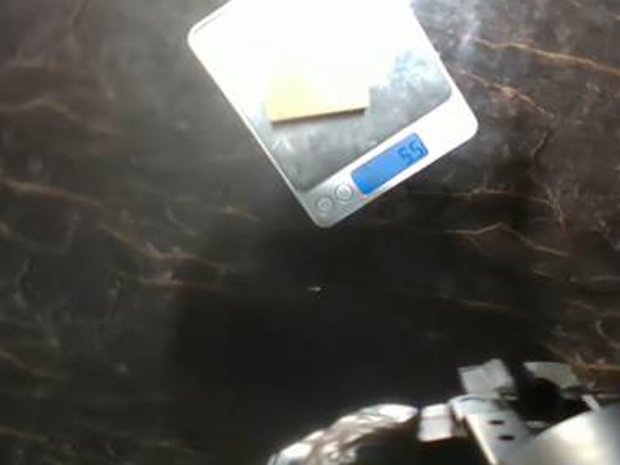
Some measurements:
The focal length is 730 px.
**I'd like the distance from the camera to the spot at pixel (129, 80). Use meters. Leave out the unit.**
0.406

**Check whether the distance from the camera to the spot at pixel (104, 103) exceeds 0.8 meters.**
No

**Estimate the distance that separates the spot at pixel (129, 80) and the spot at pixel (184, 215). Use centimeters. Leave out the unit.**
7.8

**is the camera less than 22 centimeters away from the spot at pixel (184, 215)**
No

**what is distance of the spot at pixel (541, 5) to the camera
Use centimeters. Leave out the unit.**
38.7

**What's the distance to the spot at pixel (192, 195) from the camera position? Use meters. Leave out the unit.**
0.418

